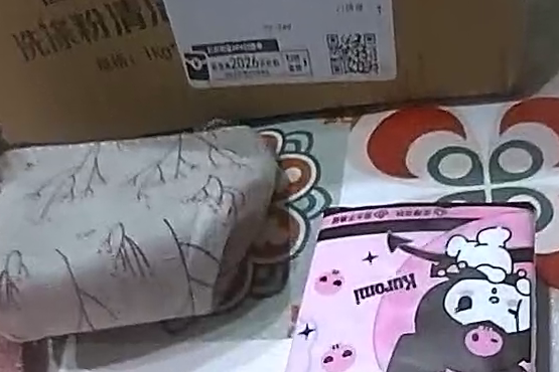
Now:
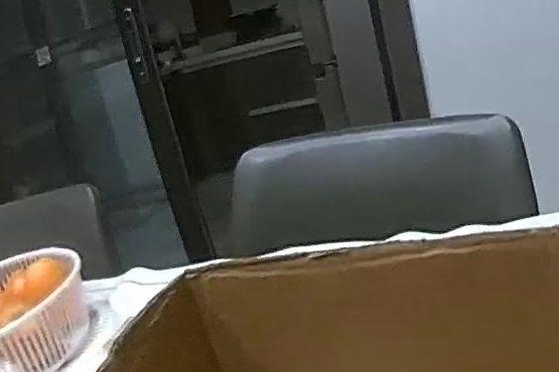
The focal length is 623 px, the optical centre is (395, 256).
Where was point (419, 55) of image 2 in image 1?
out of view
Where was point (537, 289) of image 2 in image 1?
out of view
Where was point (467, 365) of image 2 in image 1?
out of view
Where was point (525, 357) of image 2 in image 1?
out of view
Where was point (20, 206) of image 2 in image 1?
out of view
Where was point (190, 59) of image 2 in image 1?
out of view
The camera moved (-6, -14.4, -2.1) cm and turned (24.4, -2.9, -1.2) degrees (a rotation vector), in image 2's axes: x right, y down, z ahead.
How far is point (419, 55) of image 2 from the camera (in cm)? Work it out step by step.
Match in image 1: out of view, so can't triangulate
Depth: about 140.1 cm
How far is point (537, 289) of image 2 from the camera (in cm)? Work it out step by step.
Match in image 1: out of view, so can't triangulate
Depth: about 30.7 cm
